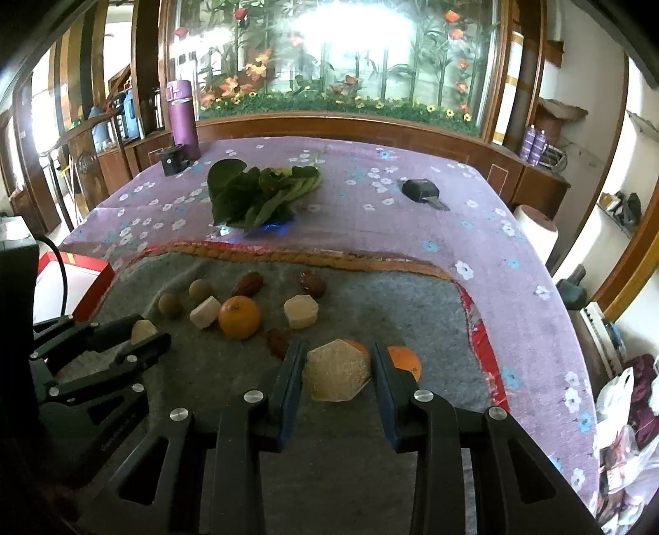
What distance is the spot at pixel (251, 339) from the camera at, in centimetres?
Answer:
18.9 centimetres
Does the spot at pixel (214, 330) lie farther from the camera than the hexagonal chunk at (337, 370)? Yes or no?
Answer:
yes
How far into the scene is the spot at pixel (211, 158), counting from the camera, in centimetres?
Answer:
50.0 centimetres
